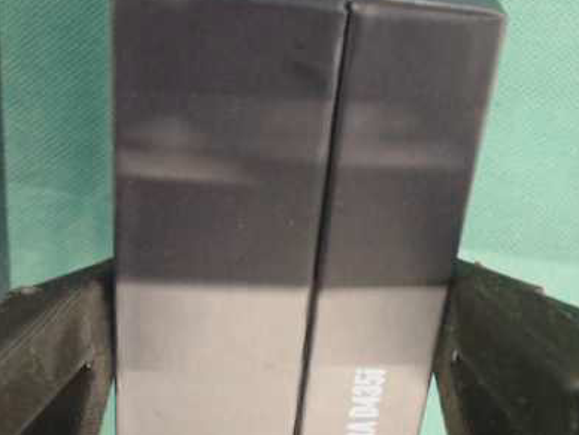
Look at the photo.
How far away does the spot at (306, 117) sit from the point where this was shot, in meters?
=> 0.128 m
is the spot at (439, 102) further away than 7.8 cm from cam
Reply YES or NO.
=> YES
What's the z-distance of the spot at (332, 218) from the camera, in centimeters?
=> 13.7 cm
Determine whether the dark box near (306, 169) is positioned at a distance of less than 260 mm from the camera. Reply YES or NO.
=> YES
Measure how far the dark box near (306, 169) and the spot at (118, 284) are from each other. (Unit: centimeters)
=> 3.3 cm
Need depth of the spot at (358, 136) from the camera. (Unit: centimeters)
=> 13.1 cm
